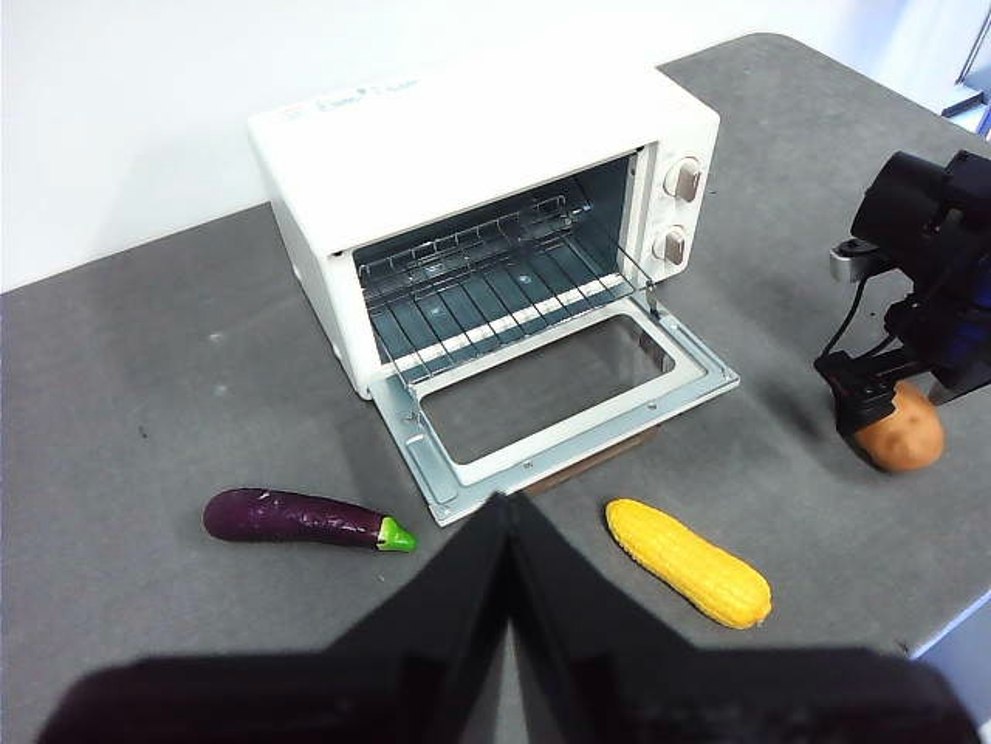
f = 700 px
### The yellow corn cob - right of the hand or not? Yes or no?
Yes

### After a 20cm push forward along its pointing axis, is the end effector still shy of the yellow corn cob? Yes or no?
Yes

